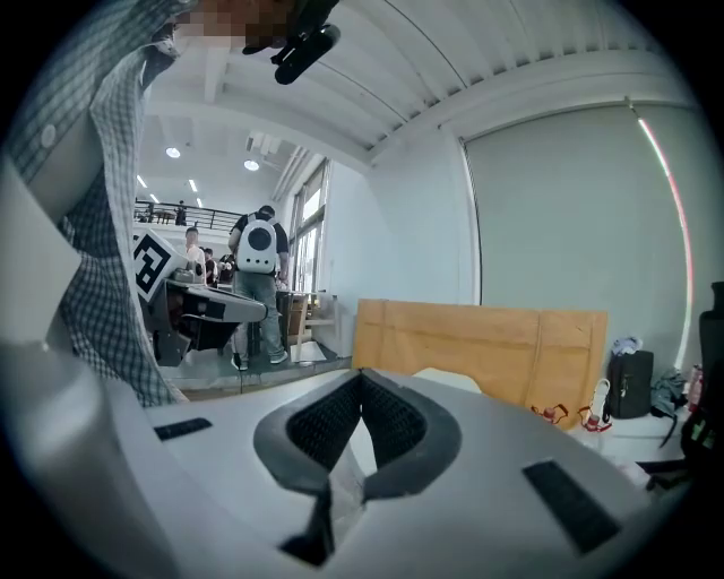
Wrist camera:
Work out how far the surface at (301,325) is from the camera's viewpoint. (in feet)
5.4 ft
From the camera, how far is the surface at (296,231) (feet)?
15.9 ft
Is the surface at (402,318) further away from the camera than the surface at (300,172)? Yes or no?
no
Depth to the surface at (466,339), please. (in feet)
3.3 ft
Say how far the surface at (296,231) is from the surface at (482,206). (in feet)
15.9 ft
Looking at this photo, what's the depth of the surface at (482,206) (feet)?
3.6 ft
